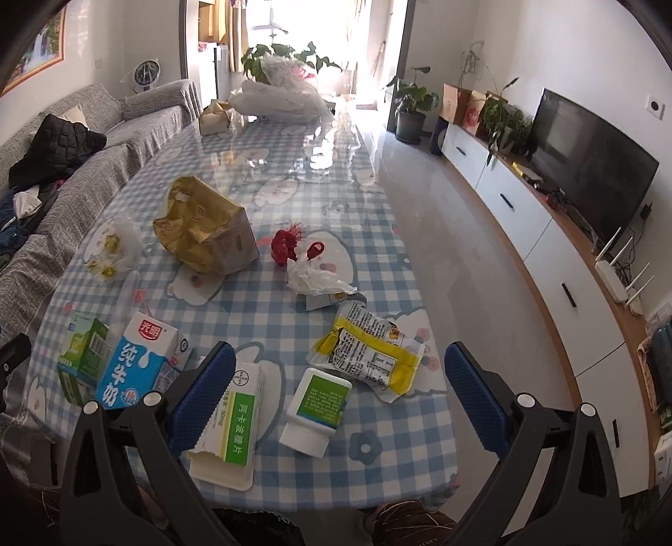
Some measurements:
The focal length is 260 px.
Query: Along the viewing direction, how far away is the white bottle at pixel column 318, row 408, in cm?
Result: 17.5 centimeters
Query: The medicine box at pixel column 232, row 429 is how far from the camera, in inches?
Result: 6.7 inches
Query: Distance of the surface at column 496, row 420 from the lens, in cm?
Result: 6.0 centimeters
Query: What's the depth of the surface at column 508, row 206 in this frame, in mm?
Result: 1069 millimeters
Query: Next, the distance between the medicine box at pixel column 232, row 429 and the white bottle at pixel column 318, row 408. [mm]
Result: 75 millimeters
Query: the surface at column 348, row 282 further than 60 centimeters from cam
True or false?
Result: false
